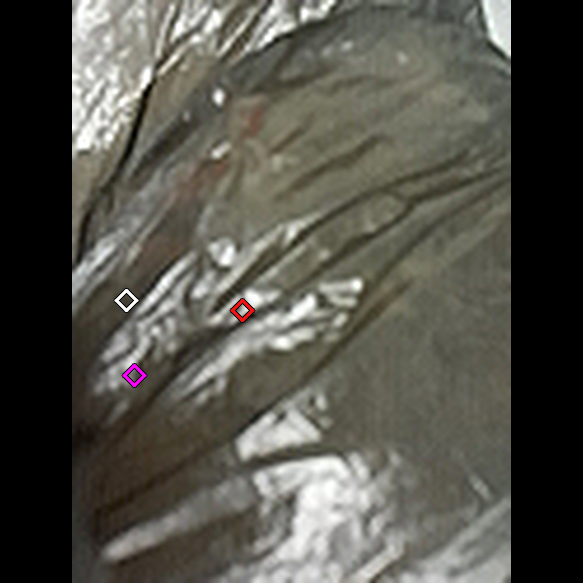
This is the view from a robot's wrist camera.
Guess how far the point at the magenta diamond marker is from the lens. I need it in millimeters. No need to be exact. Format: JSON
{"result_mm": 130}
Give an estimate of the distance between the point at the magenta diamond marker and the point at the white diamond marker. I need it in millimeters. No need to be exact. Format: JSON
{"result_mm": 24}
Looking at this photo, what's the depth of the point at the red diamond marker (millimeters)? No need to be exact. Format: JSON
{"result_mm": 132}
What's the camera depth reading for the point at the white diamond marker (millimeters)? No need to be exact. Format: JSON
{"result_mm": 135}
